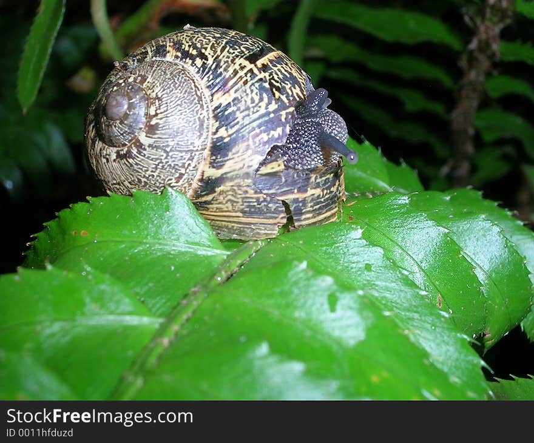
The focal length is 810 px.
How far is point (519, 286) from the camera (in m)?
0.10
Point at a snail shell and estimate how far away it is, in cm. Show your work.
Position in the image: (218, 132)
Endpoints: (100, 88), (342, 178)
Span in pixels = √((342 − 100)² + (178 − 88)²) = 258 px
Actual span ≈ 3.1 cm
Distance = focal length × actual span ÷ span in pixels = 810 × 3.1 ÷ 258 = 9.7 cm
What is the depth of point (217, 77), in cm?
9.7
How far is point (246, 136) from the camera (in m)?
0.10
